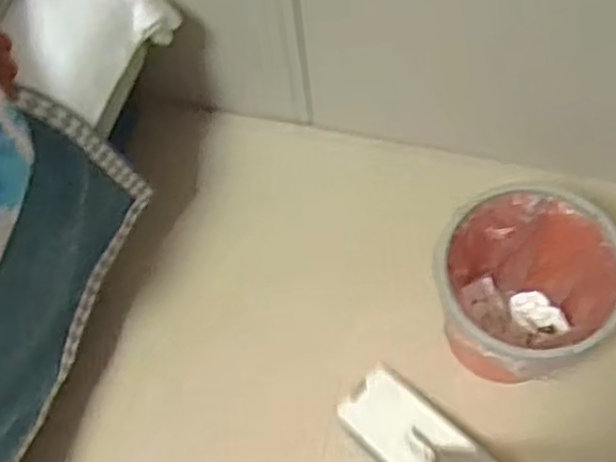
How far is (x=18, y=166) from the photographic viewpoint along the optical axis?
910 millimetres

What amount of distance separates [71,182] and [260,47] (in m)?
0.433

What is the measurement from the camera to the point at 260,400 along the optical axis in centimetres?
124.6

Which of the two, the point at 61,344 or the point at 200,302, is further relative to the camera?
the point at 200,302

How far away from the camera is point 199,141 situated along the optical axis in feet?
4.481

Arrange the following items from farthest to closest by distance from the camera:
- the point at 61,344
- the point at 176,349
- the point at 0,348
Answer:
the point at 176,349, the point at 61,344, the point at 0,348

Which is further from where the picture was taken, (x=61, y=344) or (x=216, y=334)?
(x=216, y=334)

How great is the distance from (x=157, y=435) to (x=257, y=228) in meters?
0.369

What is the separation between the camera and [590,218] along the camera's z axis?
103.6cm

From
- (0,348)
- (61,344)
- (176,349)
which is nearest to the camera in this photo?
(0,348)

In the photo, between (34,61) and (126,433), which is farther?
(126,433)

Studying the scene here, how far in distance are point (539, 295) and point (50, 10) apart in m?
0.820

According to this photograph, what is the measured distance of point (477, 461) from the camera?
107.7 cm

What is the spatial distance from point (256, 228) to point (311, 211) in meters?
0.096

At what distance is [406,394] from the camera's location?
1.186m

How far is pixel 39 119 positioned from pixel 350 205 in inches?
21.08

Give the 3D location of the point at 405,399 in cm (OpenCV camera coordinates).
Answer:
(15.3, 26.3, 117.9)

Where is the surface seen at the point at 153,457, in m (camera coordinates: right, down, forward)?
(-0.244, 0.358, 1.199)

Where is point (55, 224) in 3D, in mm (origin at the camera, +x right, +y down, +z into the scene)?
(-337, -9, 1012)

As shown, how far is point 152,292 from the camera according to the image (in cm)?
127.0

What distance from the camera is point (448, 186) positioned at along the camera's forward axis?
1.317 meters

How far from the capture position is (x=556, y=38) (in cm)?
156.6

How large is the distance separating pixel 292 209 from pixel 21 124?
0.476 metres
